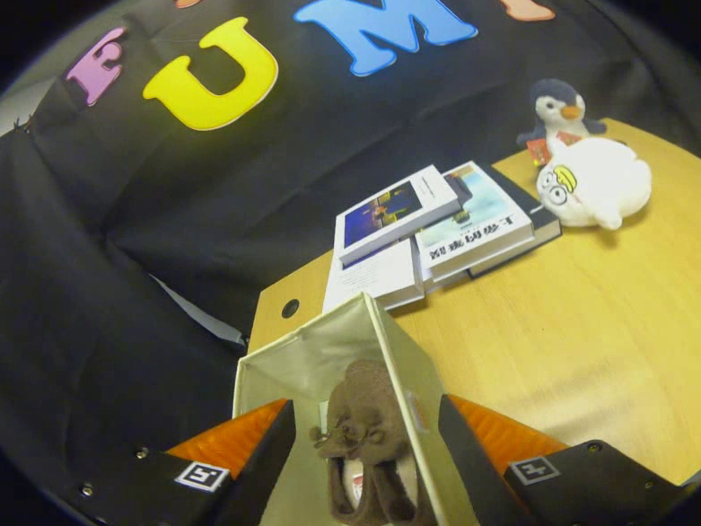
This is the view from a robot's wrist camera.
### What is the distance between the point at 465,114 and the point at 470,81, measured point to point, in metres?
0.105 m

### What is the distance between the point at 577,198 and the point at 185,466, measured point to point, in metres?
0.482 m

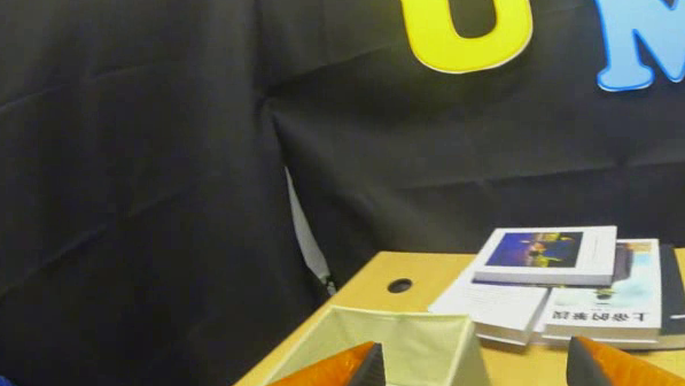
### What is the distance between the point at 667,213 and the point at 253,338, measured point to point, in metres?
1.141 m

### What is the distance between the point at 573,45 and the point at 571,187, measured point to point, in metres?
0.345 m

